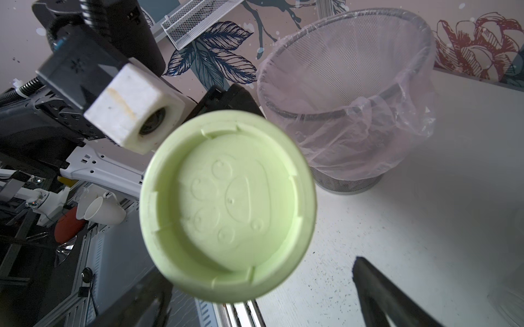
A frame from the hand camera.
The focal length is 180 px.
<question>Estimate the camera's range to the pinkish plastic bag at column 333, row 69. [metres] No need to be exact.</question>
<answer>0.39 metres from the camera.</answer>
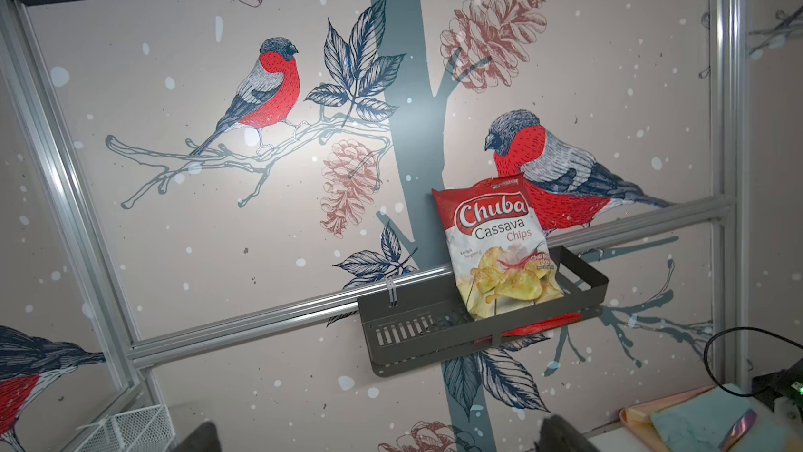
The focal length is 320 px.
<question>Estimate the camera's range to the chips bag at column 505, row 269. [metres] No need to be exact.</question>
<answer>0.54 metres from the camera.</answer>
